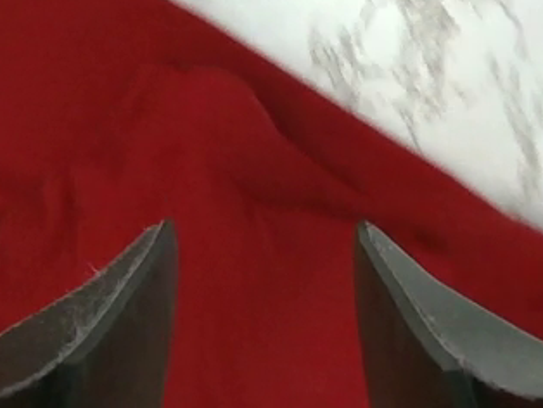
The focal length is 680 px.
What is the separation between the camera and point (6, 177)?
24.5 cm

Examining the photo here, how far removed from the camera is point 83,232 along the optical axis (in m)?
0.254

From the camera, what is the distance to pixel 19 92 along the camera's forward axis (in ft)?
0.808

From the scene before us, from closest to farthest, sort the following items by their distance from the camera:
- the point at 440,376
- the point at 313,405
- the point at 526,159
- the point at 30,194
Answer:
the point at 440,376 < the point at 30,194 < the point at 313,405 < the point at 526,159

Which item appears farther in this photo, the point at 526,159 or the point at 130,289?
the point at 526,159

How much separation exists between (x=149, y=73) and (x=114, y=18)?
0.025 metres

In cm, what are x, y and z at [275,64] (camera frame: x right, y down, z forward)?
(0.2, -5.6, 27.0)

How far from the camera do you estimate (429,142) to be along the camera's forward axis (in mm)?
291

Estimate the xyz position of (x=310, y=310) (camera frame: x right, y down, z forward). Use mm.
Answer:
(16, 42, 275)

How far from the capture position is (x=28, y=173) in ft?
0.812

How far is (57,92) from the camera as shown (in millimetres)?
250

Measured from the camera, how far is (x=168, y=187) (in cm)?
26.0

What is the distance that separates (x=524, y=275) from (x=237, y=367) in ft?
0.413

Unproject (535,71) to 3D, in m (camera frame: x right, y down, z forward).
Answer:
(0.119, -0.060, 0.301)

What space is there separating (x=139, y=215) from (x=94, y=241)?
0.019 meters

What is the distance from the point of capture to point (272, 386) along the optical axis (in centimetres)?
27.2

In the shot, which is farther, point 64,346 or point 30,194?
point 30,194

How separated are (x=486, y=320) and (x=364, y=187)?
0.616ft

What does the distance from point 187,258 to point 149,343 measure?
14.7 centimetres

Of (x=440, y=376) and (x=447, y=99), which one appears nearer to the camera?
(x=440, y=376)

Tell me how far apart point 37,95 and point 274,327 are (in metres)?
0.127

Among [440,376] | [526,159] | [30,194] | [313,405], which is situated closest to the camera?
[440,376]

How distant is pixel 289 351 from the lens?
0.273 m
